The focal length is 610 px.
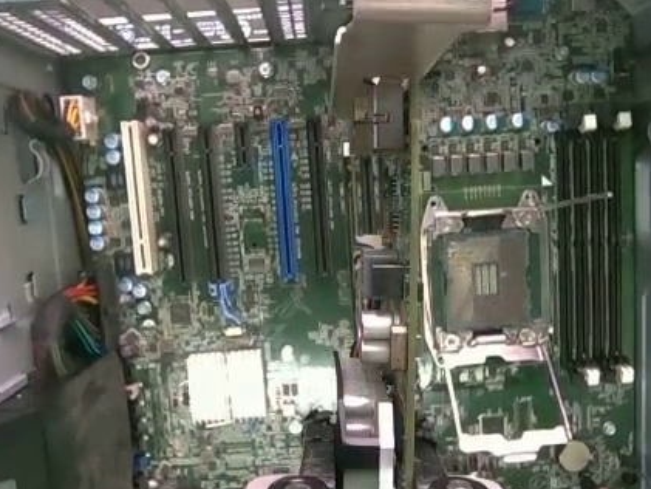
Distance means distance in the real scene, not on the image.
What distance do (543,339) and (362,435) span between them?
10.47 inches

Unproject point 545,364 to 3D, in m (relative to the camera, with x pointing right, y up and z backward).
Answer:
(0.133, -0.072, -0.364)

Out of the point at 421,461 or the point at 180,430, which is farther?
the point at 180,430

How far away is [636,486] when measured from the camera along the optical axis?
0.370m

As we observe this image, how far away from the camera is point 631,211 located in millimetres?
358

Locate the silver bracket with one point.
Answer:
(407, 5)

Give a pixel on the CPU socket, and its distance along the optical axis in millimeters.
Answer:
(484,283), 359 millimeters

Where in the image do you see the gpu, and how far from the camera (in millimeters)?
(371, 417), 128 millimeters

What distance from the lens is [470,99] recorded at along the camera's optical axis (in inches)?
13.77

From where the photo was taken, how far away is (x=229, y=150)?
1.152 ft

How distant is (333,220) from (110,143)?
0.436ft

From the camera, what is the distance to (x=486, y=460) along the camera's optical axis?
1.215ft

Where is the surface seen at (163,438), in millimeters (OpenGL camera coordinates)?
(-98, -118, -368)

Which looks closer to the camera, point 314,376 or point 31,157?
point 31,157

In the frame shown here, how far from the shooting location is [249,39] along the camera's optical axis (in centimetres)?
33.5

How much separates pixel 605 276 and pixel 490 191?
0.087 metres

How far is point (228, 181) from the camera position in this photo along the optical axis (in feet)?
1.159

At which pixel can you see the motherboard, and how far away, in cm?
(231, 324), 36.0 cm

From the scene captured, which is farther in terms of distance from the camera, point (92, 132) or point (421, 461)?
point (92, 132)

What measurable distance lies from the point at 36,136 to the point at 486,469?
0.314 meters

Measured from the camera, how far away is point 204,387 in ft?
1.183
